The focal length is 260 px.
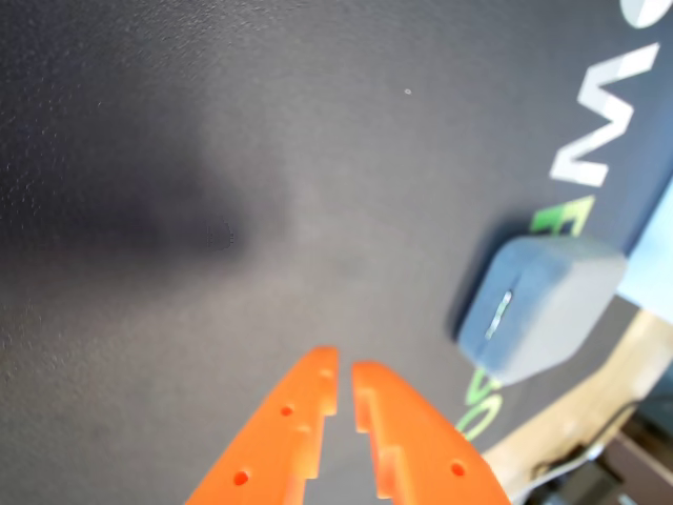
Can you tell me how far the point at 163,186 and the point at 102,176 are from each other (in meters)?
0.018

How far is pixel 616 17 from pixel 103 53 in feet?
0.965

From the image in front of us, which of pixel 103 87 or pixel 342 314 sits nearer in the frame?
pixel 103 87

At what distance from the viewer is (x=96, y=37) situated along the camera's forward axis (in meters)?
0.074

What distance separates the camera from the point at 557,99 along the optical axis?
6.94 inches

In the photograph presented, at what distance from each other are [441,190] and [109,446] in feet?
0.780

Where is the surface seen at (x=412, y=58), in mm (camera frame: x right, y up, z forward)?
(39, 90, 120)

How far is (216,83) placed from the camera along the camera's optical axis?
92 mm

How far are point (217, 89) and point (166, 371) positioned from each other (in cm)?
13.3

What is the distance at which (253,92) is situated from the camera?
0.098m

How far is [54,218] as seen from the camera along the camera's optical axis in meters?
0.087

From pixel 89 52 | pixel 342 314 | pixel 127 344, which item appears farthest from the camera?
pixel 342 314

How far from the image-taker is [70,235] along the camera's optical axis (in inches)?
3.59

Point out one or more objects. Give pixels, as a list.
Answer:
- usb (542, 305)

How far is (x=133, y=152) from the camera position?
8.9 centimetres

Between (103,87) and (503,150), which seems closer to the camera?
(103,87)

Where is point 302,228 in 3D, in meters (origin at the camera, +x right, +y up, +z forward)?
(-0.014, 0.012, 0.132)

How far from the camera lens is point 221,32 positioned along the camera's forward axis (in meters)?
0.087
